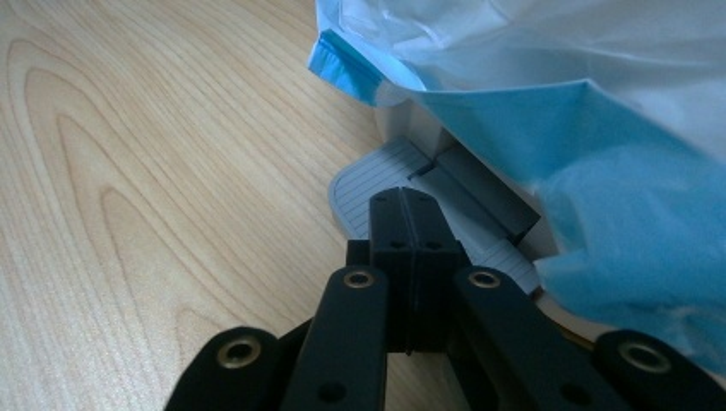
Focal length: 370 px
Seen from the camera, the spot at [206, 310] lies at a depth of 113mm.
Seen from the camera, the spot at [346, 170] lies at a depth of 130mm.
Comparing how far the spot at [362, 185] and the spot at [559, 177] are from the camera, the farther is the spot at [362, 185].
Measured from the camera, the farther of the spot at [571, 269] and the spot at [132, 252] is the spot at [132, 252].
